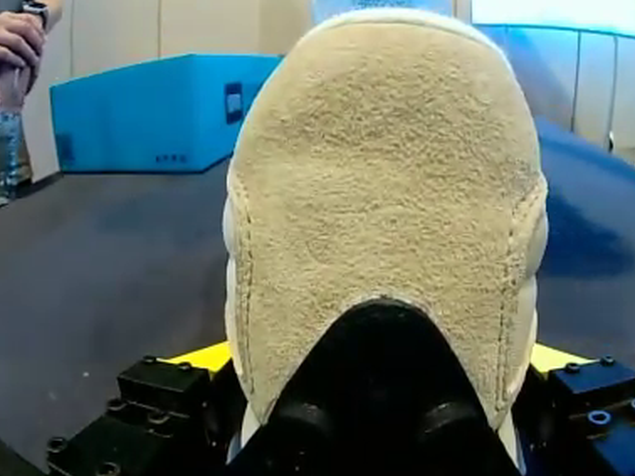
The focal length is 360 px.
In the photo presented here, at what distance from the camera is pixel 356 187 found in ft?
0.217

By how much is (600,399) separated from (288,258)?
8.0 cm

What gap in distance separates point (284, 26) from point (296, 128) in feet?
8.993

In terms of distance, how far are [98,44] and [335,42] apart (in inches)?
93.81

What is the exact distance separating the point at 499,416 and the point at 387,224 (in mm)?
53

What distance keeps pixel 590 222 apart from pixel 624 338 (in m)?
0.160

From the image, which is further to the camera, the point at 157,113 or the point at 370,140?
the point at 157,113

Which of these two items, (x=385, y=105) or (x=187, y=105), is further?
(x=187, y=105)

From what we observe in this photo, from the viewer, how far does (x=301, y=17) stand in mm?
2237

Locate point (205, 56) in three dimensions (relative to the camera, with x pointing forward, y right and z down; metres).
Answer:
(0.371, -0.142, -0.209)

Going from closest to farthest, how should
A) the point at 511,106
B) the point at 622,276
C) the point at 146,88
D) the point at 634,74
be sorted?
the point at 511,106
the point at 622,276
the point at 146,88
the point at 634,74

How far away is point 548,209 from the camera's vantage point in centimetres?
27.3

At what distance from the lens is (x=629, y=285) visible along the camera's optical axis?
0.160 metres

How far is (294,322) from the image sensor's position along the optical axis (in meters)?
0.071

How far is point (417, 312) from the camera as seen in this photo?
6.3 centimetres

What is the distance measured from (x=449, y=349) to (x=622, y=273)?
0.680 feet

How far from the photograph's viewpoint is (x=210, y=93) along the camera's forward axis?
40.1 cm

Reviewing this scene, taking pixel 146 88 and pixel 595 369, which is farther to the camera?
pixel 146 88

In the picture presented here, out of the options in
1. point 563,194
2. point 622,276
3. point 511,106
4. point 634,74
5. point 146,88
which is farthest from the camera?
point 634,74

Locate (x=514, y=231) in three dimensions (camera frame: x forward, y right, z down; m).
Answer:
(0.064, 0.039, -0.001)

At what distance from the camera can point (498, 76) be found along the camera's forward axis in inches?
2.31

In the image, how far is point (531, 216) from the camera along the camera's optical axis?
64mm

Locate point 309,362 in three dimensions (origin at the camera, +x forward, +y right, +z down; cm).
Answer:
(6.7, -0.2, 2.4)
